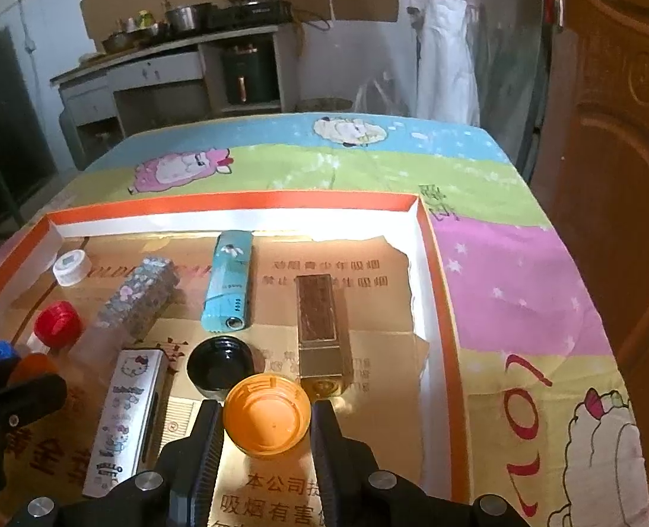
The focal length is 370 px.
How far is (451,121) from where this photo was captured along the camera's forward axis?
1169mm

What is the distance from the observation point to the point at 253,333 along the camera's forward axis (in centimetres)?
18.0

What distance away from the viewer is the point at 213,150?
39.3cm

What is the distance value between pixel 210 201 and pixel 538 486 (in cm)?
25.0

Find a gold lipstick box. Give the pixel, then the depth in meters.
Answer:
(321, 325), 0.160 meters

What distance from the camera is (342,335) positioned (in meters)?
0.178

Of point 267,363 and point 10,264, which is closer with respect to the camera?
point 267,363

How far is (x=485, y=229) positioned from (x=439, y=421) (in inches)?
6.83

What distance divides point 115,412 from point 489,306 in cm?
20.5

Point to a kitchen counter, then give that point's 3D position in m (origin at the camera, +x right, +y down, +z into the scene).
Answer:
[169, 63], at (-0.617, -0.892, 1.316)

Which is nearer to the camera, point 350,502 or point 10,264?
point 350,502

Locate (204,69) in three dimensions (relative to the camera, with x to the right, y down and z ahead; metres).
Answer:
(-0.469, -0.853, 1.357)

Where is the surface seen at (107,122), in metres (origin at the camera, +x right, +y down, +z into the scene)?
(-1.100, -0.798, 1.601)

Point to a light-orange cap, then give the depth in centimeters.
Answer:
[267,414], 12.0 centimeters

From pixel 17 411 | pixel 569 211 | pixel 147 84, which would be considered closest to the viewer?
pixel 17 411

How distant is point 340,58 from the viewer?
167.2 cm

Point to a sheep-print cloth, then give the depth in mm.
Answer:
(336, 153), 362 mm

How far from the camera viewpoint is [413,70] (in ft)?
5.495

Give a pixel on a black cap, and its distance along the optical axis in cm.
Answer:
(219,363), 15.4 cm

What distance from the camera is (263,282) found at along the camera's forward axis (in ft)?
0.687

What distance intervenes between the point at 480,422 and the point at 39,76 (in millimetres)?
2956

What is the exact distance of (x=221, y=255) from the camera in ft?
0.700
